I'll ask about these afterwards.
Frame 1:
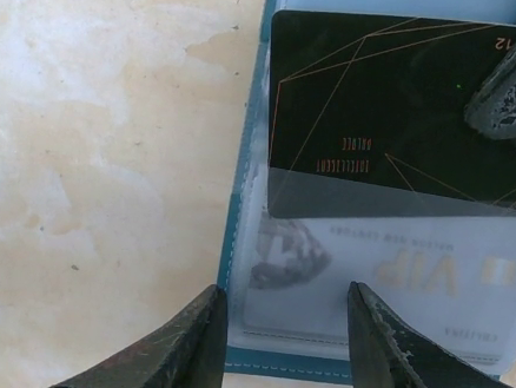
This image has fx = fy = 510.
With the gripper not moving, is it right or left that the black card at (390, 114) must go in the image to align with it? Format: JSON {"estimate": "left"}
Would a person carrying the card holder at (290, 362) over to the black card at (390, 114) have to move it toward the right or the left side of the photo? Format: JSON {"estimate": "right"}
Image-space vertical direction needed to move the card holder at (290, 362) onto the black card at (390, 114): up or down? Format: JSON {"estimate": "up"}
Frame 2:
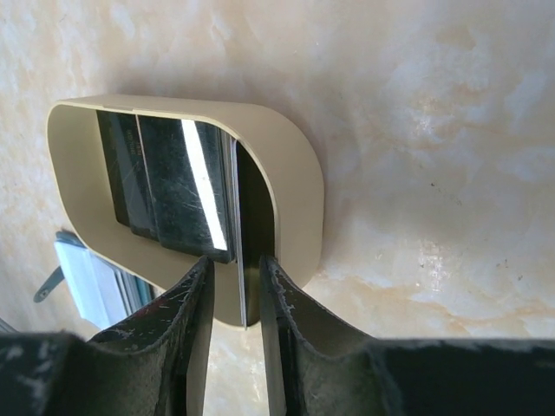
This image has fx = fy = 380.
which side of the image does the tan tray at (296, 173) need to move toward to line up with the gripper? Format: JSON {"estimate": "left"}
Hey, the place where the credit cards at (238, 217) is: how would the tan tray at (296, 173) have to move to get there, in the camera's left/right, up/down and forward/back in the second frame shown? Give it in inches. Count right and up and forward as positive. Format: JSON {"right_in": -0.9, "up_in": -0.7, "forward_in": 0.6}
